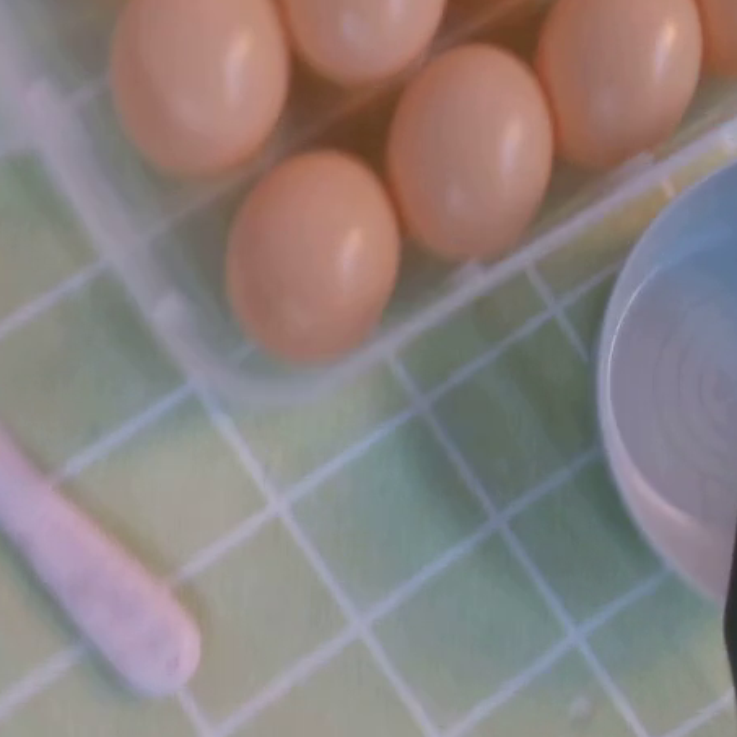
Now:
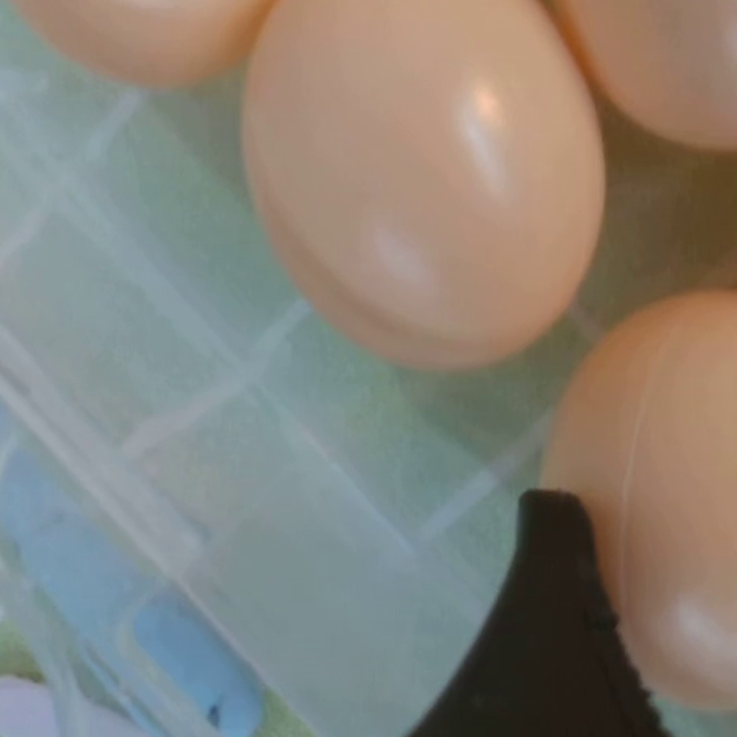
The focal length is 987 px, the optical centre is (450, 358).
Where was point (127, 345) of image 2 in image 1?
out of view
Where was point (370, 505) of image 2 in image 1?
[16, 134]
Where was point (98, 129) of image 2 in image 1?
out of view
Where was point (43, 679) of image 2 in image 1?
out of view
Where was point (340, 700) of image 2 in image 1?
out of view
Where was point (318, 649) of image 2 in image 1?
out of view
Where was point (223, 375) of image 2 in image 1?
out of view
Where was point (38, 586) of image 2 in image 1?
out of view
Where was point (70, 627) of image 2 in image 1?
out of view
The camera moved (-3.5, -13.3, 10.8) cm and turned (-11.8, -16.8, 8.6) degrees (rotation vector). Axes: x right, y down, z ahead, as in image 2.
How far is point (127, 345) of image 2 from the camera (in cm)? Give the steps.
In image 1: out of view, so can't triangulate
Depth by eye ≈ 17.9 cm
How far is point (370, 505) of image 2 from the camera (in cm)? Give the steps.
In image 1: (16, 134)
Lens distortion: small
Without the rotation = (16, 134) rotated by (11.8, 16.8, -8.6) degrees = (272, -17)
Disparity in y = -17 - 505 = -522 px
Pixels from centre = -17 - 358 = -375 px
Depth = (focal length · move down - pixels from centre · move ahead) / disparity = (987 · (-13.3) - (-375) · 10.8) / (-522) = (-13127.1 - (-4050)) / (-522) = -9077.1 / (-522) = 17.4 cm
